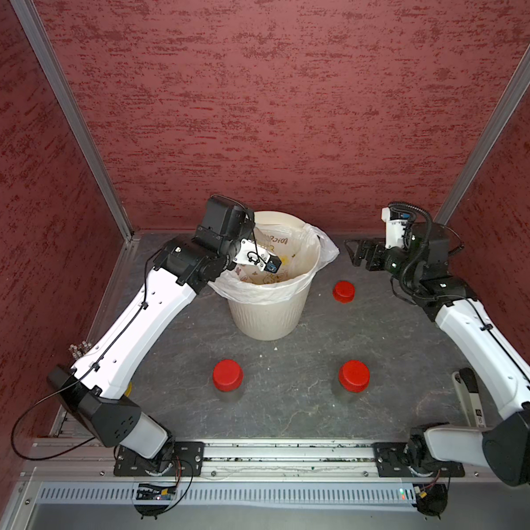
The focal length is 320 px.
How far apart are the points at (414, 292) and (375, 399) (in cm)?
41.2
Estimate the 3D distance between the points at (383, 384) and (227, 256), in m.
0.614
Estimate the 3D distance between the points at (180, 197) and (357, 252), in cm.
71.2
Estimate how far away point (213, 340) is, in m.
0.951
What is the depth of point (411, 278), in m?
0.599
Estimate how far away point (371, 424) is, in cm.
81.3
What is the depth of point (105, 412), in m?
0.402
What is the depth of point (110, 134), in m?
0.962
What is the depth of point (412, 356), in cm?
93.2
